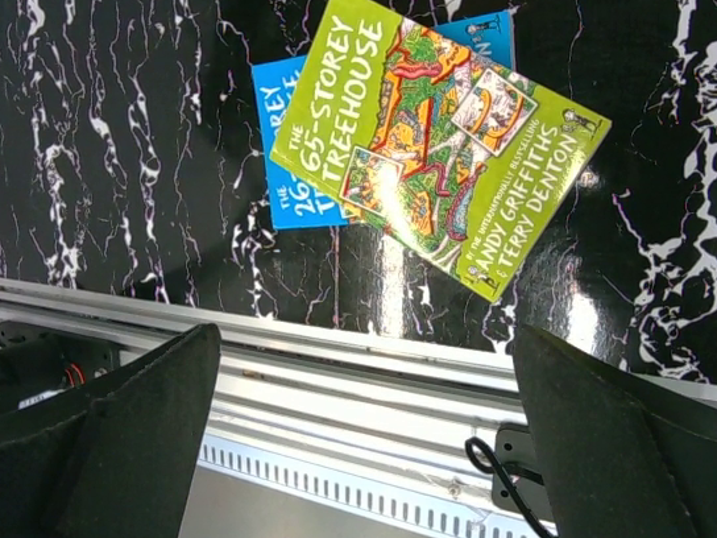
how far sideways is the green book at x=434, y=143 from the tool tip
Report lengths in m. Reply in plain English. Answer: In the left-right direction, the green book at x=434, y=143 is displaced from the claw by 0.044 m to the right.
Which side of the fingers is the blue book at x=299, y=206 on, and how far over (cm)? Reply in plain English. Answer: Measured left/right from the fingertips, the blue book at x=299, y=206 sits 5.3 cm to the left.
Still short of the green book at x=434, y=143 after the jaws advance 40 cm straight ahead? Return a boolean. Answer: false
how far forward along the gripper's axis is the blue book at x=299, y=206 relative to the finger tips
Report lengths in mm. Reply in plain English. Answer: Along where the gripper points, the separation between its tips and the blue book at x=299, y=206 is 221 mm.
